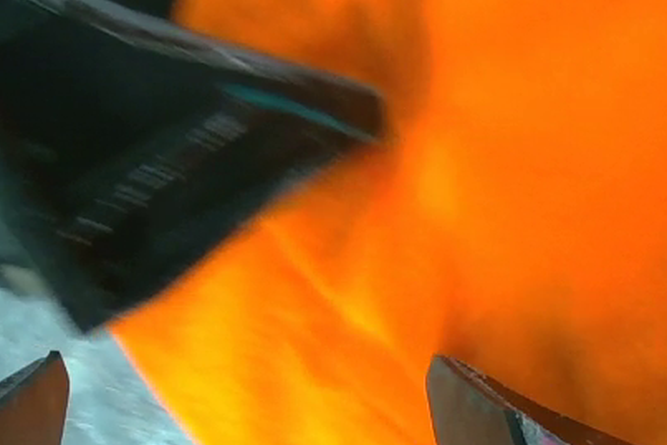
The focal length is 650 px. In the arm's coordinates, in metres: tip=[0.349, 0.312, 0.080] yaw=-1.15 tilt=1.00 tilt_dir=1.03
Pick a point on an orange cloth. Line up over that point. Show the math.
Orange cloth: pixel (565, 219)
Going straight down, the gripper lands at: (341, 347)
Offset right in the picture ≈ 0.056 m
Offset up in the picture ≈ 0.035 m
Picture right, in the arm's axes = (cos(yaw), sin(yaw)) = (cos(-1.15), sin(-1.15)) = (0.408, -0.913)
Picture up, in the arm's axes = (-sin(yaw), cos(yaw)) = (0.913, 0.408)
Move = offset right · picture right + offset up · picture up = 0.056 · (0.408, -0.913) + 0.035 · (0.913, 0.408) = (0.055, -0.037) m
Target = tip + move = (0.349, 0.312) + (0.055, -0.037) = (0.404, 0.275) m
Length of the move = √(0.055² + (-0.037)²) = 0.066 m
Lined up to begin with (within 0.02 m)? 0.066 ≥ 0.02, so no
